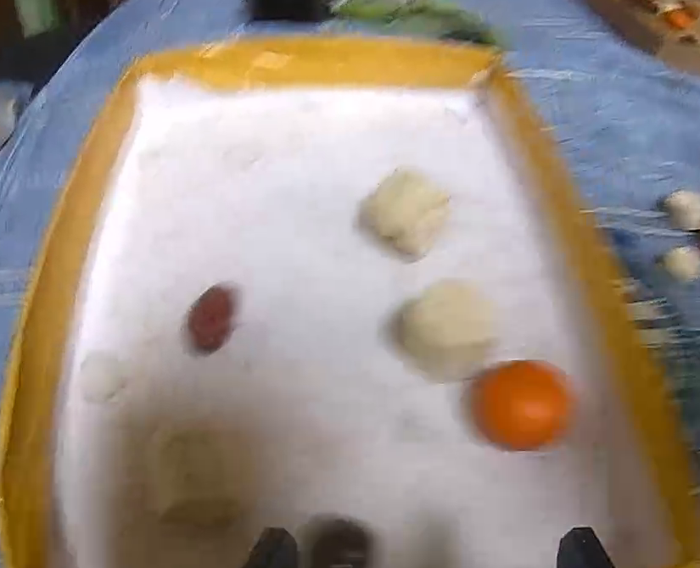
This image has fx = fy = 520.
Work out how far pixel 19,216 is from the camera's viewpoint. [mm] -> 248 millimeters.
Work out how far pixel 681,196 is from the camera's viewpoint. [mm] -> 275 millimeters.
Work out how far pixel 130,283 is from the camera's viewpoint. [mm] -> 226 millimeters.
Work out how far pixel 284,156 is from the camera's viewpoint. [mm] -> 284 millimeters.
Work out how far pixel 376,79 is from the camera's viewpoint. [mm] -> 318 millimeters.
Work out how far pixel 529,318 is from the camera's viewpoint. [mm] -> 224 millimeters.
